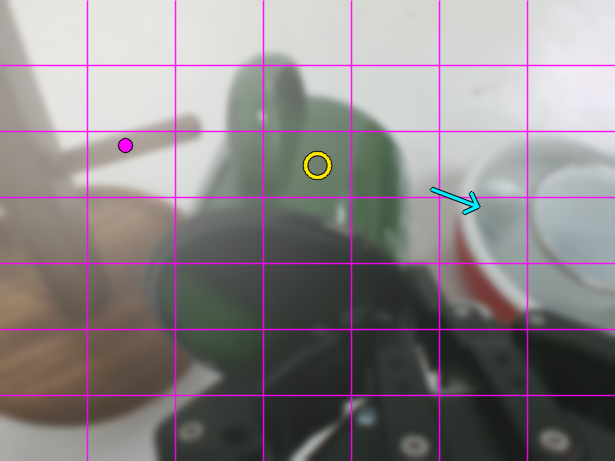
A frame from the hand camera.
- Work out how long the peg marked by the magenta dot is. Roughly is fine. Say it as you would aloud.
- seven centimetres
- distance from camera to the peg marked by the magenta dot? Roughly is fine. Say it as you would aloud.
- twenty-three centimetres
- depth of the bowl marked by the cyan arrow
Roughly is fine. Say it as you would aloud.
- thirty-five centimetres
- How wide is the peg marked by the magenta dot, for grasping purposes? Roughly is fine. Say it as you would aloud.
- one centimetre
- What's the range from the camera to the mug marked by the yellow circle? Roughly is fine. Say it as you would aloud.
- seventeen centimetres
